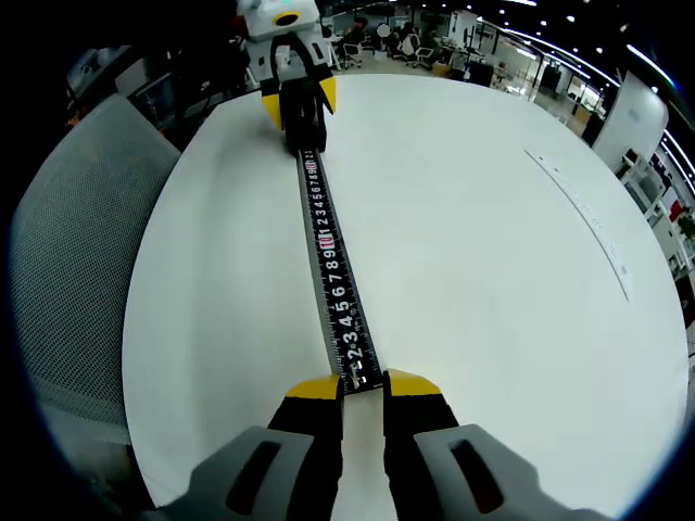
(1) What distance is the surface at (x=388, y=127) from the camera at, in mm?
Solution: 278
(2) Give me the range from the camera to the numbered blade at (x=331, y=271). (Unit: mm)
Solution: 148
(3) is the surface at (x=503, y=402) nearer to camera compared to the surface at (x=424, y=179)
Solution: Yes
